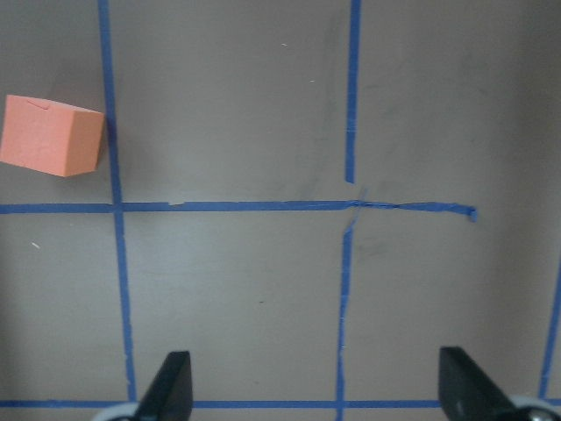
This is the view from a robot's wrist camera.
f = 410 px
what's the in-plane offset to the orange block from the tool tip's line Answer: left by 22 centimetres, then up by 10 centimetres
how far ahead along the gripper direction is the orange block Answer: 21 centimetres
